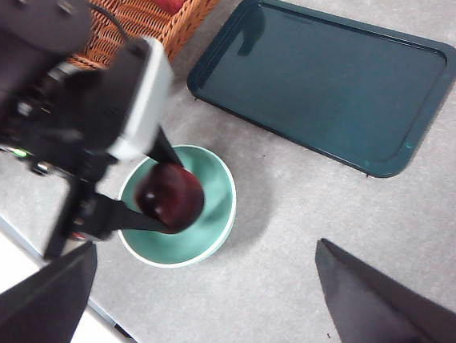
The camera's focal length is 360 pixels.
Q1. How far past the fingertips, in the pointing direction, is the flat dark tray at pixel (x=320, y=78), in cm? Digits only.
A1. 30.8

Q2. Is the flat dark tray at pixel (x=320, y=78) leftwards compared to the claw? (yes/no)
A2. no

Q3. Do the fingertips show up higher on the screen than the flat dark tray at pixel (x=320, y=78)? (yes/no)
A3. no

